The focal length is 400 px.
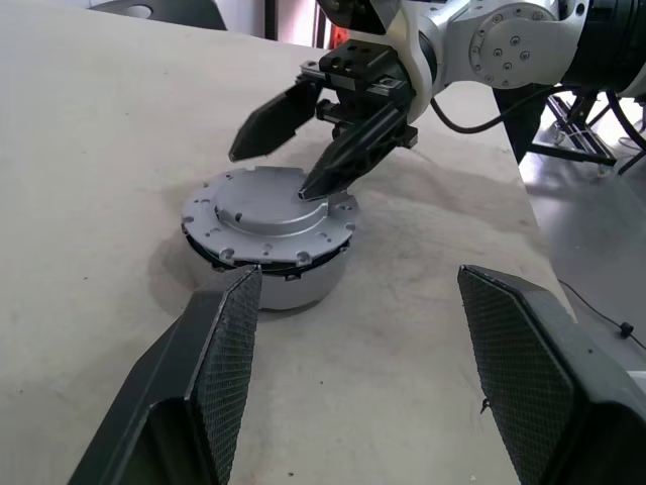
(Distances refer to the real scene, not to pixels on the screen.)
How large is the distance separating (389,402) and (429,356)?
38mm

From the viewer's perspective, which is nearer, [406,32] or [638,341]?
[406,32]

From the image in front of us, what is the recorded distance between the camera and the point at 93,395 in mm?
171

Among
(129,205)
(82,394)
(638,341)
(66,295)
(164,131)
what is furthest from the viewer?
(638,341)

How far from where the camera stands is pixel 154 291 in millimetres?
219

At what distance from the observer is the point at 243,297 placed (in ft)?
0.294

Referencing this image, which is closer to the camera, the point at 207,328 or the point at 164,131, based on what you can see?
the point at 207,328

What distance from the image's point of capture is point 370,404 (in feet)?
0.605

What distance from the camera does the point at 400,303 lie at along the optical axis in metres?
0.236

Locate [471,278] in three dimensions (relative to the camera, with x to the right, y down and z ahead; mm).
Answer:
(37, 9, 97)

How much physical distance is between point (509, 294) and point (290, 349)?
0.463ft

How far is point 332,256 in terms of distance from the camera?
0.203 metres

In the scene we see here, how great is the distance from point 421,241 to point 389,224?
1.06 inches

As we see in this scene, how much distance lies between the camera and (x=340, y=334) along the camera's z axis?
0.213m

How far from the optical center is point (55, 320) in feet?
0.646

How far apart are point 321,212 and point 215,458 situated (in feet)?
0.514

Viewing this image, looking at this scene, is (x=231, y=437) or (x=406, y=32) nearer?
(x=231, y=437)

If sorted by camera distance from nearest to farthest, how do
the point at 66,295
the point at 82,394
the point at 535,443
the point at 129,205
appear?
the point at 535,443 < the point at 82,394 < the point at 66,295 < the point at 129,205

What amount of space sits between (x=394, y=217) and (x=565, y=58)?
151 mm

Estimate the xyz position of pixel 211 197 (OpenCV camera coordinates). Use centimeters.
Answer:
(-6.2, -2.6, 22.5)

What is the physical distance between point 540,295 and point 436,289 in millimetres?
176

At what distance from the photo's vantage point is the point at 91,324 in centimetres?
19.8

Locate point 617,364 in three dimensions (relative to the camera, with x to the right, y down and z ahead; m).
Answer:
(0.047, 0.019, 0.062)
